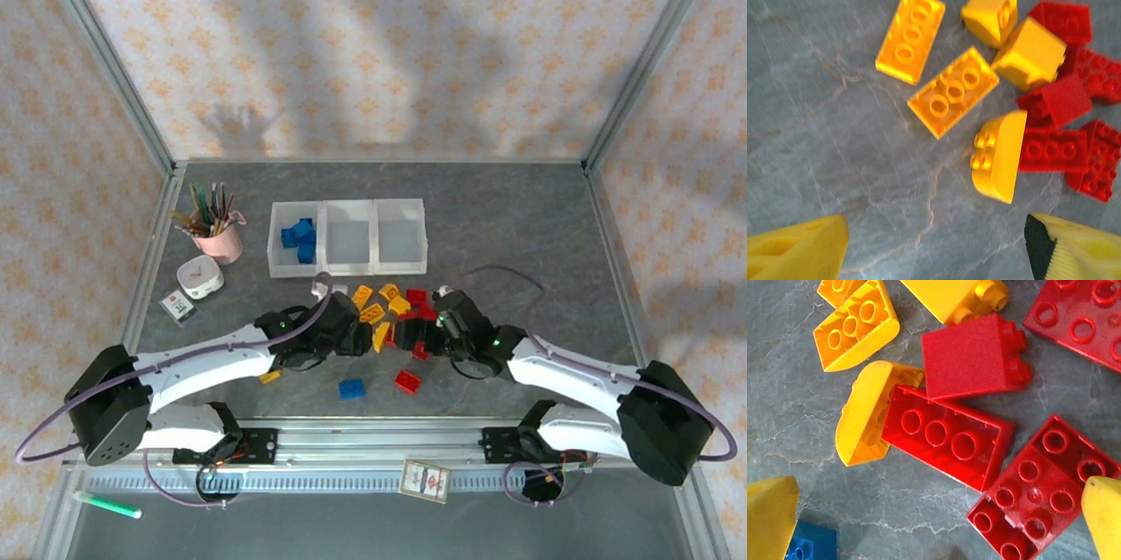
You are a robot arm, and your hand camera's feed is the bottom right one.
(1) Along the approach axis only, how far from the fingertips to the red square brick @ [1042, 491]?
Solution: 0.6 in
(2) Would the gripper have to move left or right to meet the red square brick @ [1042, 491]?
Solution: right
